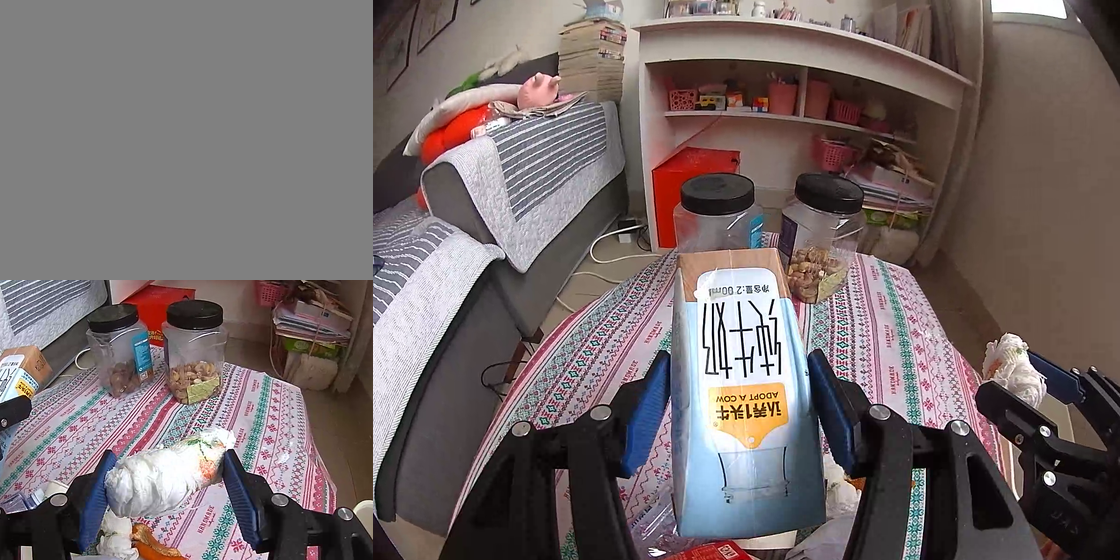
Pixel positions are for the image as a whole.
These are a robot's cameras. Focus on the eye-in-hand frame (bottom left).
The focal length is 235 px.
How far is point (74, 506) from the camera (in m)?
0.071
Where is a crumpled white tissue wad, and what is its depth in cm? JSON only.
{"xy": [167, 476], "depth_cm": 9.8}
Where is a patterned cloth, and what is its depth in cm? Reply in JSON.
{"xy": [265, 437], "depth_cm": 34.3}
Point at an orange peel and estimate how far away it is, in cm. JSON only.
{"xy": [160, 548], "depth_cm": 21.5}
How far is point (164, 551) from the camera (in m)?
0.212
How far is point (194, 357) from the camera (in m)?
0.374
